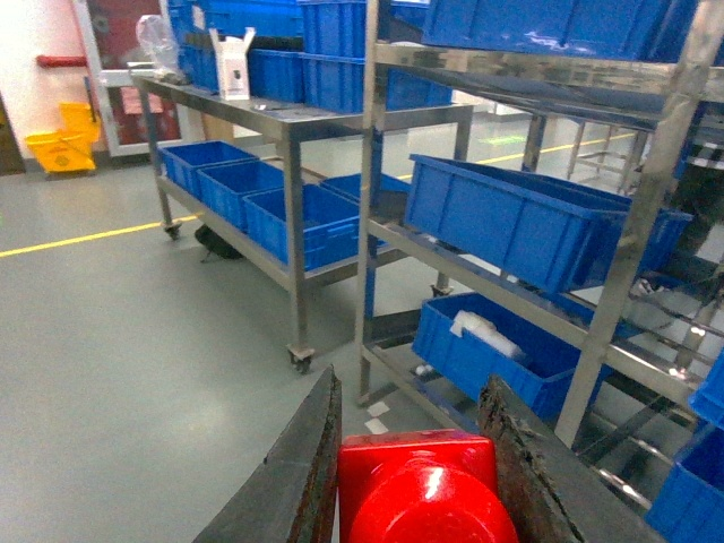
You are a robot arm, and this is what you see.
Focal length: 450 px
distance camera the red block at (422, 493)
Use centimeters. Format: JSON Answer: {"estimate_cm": 7.1}
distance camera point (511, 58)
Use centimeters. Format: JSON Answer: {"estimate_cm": 75.3}
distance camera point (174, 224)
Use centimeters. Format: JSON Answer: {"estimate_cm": 264.2}
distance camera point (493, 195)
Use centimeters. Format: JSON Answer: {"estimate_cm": 94.9}
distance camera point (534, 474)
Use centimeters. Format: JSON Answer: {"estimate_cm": 7.1}
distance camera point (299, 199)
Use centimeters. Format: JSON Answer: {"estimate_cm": 135.8}
